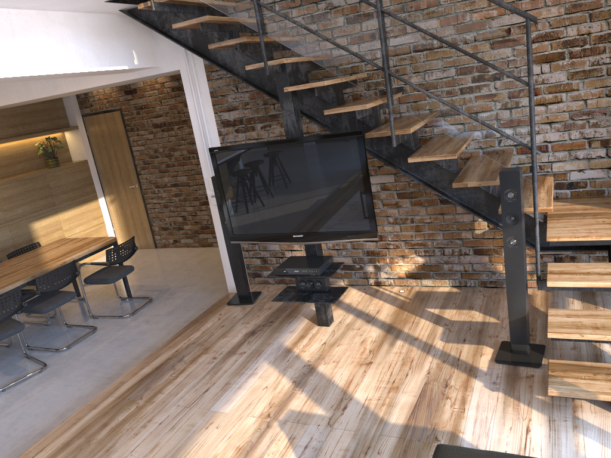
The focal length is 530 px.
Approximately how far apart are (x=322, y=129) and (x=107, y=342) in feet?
9.40

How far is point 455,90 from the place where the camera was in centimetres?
308

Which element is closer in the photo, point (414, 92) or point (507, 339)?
point (414, 92)

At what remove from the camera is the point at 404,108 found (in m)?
3.23

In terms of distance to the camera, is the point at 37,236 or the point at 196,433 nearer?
the point at 196,433

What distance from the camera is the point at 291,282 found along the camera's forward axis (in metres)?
5.17

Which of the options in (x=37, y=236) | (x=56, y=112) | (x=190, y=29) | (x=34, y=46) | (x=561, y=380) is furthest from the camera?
(x=56, y=112)

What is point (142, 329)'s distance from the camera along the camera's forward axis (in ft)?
17.2

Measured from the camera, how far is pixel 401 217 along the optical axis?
4.50m

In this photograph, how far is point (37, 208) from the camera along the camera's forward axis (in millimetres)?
7182

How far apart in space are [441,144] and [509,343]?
4.65 ft

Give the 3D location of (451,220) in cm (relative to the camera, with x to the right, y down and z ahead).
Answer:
(119, -13, 433)

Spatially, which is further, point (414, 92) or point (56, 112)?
point (56, 112)

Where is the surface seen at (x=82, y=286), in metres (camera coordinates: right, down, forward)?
(-2.38, 0.53, 5.64)

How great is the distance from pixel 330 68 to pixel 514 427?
233cm

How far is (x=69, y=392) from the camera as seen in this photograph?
4.26 m

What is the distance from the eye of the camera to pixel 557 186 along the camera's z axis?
3.92 m

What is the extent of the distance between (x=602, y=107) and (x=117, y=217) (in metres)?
6.81

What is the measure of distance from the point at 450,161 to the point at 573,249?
3.26 feet

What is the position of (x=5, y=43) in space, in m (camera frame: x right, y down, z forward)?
(-2.04, -1.32, 3.59)

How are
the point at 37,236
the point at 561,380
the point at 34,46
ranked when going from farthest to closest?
the point at 37,236, the point at 34,46, the point at 561,380

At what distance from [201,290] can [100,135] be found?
3.34 m

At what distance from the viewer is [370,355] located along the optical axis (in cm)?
366
